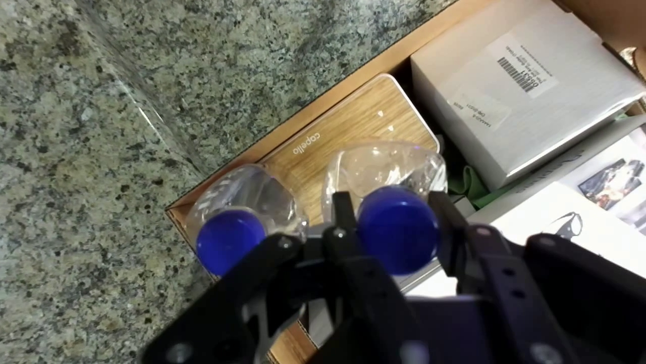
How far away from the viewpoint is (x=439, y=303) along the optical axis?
0.310 ft

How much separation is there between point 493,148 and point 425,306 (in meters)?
0.262

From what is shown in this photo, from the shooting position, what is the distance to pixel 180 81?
49.9 cm

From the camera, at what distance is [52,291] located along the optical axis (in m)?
0.387

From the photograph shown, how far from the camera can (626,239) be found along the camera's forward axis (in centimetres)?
29.8

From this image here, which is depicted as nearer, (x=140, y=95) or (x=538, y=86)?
(x=538, y=86)

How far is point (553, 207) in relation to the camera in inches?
11.85

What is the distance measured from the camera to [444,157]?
400 millimetres

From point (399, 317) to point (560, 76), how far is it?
1.073 feet

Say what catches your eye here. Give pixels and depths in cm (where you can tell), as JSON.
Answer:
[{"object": "clear bottle", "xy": [383, 156]}, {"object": "wood-topped carton", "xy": [354, 119], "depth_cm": 34.3}, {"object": "flat white package", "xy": [565, 218], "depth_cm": 30.0}, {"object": "white labelled carton", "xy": [524, 85], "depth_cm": 32.4}, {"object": "box", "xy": [323, 105], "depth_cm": 27.4}]

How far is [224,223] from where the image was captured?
174 millimetres

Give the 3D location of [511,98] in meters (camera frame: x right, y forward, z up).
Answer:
(0.163, 0.324, 0.073)

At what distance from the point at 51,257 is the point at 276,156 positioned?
0.265 m

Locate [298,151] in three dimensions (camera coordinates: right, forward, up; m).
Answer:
(-0.025, 0.343, 0.029)

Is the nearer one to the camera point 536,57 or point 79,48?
point 536,57

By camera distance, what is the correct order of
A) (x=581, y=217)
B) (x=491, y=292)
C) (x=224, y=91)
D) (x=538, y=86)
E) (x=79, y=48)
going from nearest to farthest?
(x=491, y=292) < (x=581, y=217) < (x=538, y=86) < (x=79, y=48) < (x=224, y=91)

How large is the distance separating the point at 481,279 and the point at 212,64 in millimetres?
482

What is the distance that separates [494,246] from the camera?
0.385 ft
